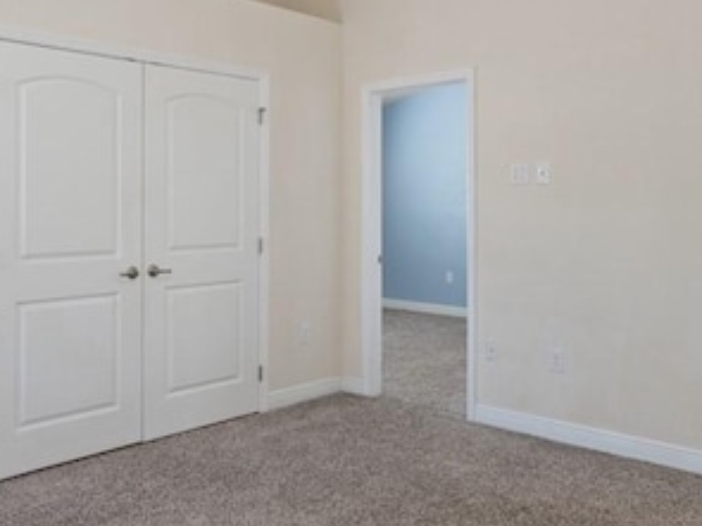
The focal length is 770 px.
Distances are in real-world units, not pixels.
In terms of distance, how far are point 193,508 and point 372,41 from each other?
3.08 m

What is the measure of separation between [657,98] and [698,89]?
0.20 m

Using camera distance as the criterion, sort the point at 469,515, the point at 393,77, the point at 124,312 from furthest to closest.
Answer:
the point at 393,77, the point at 124,312, the point at 469,515

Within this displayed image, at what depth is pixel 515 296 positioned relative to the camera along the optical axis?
4.41 metres

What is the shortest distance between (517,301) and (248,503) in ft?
6.19

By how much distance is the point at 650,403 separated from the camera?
3.96 metres

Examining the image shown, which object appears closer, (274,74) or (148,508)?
(148,508)

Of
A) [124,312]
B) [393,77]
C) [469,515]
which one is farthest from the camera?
[393,77]

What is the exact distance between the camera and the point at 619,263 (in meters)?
4.01

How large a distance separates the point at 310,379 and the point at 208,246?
1.21 m

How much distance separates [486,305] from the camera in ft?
14.8

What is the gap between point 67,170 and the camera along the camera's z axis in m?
3.75

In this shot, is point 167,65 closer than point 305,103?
Yes

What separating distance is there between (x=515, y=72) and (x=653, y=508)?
233 centimetres

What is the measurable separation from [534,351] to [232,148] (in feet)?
6.89

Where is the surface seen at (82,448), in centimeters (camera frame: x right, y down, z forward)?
(-134, 91, 394)

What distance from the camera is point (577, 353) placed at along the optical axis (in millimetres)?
4202

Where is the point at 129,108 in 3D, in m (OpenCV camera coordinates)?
(-1.17, -0.82, 3.97)

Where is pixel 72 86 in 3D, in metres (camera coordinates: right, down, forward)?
(-1.39, -0.88, 3.72)

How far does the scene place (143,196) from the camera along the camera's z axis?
161 inches

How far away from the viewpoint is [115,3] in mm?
3846

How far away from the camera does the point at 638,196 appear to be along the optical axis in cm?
391

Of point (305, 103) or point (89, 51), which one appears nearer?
point (89, 51)
